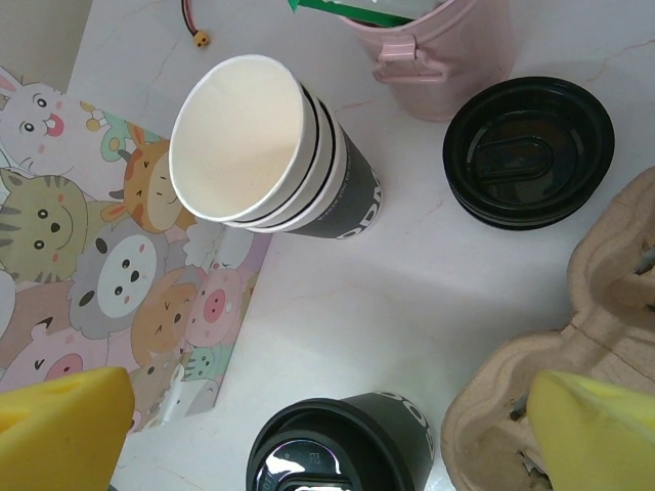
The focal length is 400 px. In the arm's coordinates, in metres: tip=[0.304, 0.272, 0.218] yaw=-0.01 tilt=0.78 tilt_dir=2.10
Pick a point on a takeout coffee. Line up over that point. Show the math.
Takeout coffee: at (342, 454)
Going straight down, the gripper lands at: (465, 344)
Offset right in the picture ≈ -0.036 m
Offset up in the picture ≈ -0.042 m
Picture right, in the arm's axes = (cos(yaw), sin(yaw)) = (cos(-0.01), sin(-0.01)) = (1.000, -0.010)
Picture up, in the arm's axes = (-sin(yaw), cos(yaw)) = (0.010, 1.000)
Move = offset right · picture right + offset up · picture up = -0.036 · (1.000, -0.010) + (-0.042) · (0.010, 1.000) = (-0.036, -0.042) m
New position = tip + move = (0.304, 0.272) + (-0.036, -0.042) = (0.268, 0.230) m
Length of the move = √((-0.036)² + (-0.042)²) = 0.055 m
Lined up to begin with (within 0.02 m)? 0.055 ≥ 0.02, so no
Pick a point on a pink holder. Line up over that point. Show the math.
Pink holder: at (430, 51)
Going straight down, the gripper lands at: (465, 344)
Offset right in the picture ≈ 0.004 m
Offset up in the picture ≈ 0.159 m
Picture right, in the arm's axes = (cos(yaw), sin(yaw)) = (cos(-0.01), sin(-0.01)) = (1.000, -0.010)
Picture up, in the arm's axes = (-sin(yaw), cos(yaw)) = (0.010, 1.000)
Move = offset right · picture right + offset up · picture up = 0.004 · (1.000, -0.010) + 0.159 · (0.010, 1.000) = (0.006, 0.159) m
New position = tip + move = (0.304, 0.272) + (0.006, 0.159) = (0.310, 0.431) m
Length of the move = √(0.006² + 0.159²) = 0.159 m
Lined up to begin with (within 0.02 m)? 0.159 ≥ 0.02, so no
